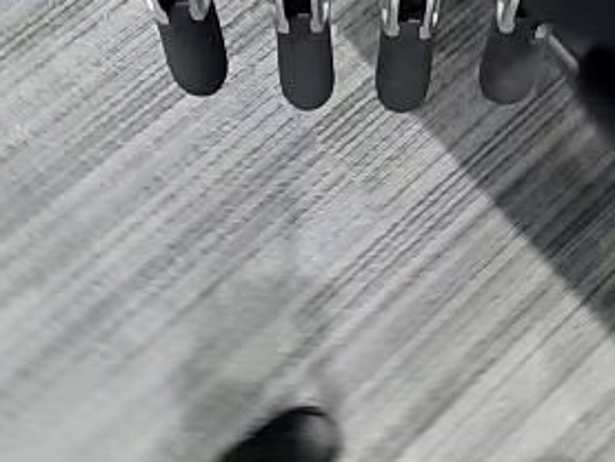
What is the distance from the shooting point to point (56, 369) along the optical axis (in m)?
0.61

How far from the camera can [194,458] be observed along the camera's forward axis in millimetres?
595

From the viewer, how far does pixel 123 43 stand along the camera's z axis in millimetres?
638

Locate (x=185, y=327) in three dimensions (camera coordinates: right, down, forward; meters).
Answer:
(-0.102, 0.082, 0.608)

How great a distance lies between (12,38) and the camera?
63.9cm

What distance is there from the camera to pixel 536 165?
2.051 ft

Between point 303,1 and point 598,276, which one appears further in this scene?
point 598,276

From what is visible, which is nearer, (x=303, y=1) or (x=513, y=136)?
(x=303, y=1)

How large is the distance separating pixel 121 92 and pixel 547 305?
0.42 meters

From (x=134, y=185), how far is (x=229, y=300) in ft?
0.43

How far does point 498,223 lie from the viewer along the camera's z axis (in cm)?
61.7

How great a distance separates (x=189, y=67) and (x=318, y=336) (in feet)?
1.48

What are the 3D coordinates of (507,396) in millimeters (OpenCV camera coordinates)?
(178, 148, 597)

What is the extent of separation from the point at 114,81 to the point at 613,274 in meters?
0.48

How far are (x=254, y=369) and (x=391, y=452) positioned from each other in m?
0.14

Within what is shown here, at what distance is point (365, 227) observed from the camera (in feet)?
2.02

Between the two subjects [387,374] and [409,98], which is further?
[387,374]

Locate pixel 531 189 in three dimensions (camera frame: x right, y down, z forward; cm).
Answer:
(20.9, -3.8, 62.2)

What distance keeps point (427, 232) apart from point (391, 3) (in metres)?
0.47

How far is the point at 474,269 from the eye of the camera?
612 mm

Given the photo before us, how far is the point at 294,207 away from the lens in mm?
619
